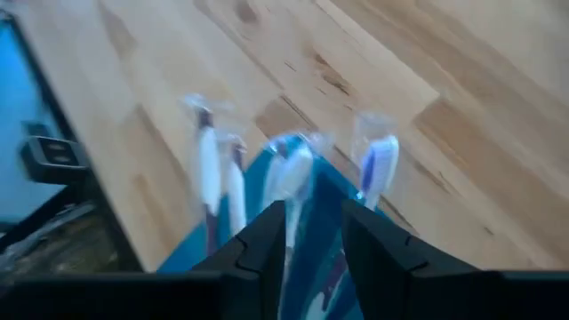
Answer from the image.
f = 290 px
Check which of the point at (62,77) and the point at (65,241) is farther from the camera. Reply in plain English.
The more distant is the point at (62,77).
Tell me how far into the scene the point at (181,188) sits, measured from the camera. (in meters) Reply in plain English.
Depth: 0.288 metres.
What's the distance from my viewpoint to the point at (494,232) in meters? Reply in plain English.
It's 0.200 metres away.
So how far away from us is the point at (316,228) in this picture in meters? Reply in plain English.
Approximately 0.193 metres.
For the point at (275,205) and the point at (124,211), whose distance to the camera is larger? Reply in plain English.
The point at (124,211).
